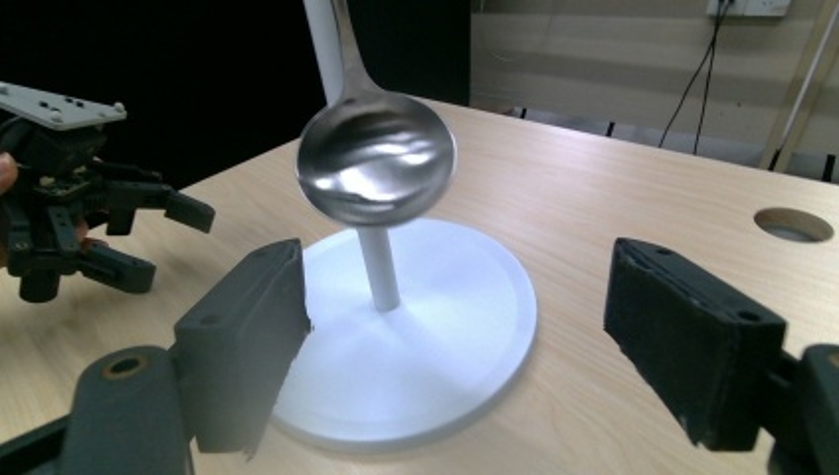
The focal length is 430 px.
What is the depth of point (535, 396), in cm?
24.8
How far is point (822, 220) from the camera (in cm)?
34.9
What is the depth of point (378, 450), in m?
0.227
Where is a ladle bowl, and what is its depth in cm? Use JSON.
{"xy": [376, 165], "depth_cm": 18.3}
